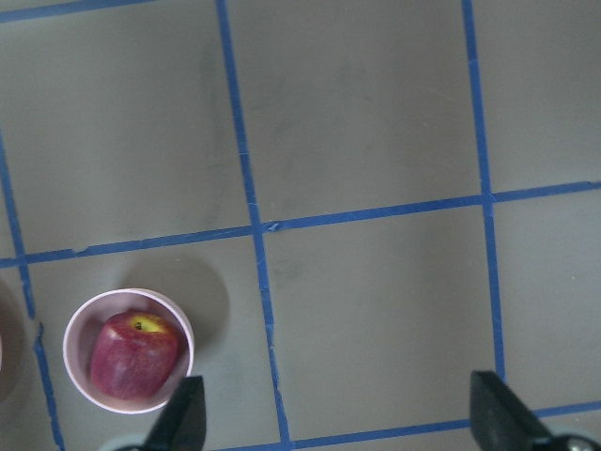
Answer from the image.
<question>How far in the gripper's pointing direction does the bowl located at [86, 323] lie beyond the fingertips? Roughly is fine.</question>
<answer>10 inches</answer>
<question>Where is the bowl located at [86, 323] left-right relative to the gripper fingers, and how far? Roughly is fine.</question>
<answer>Left: 9 inches</answer>
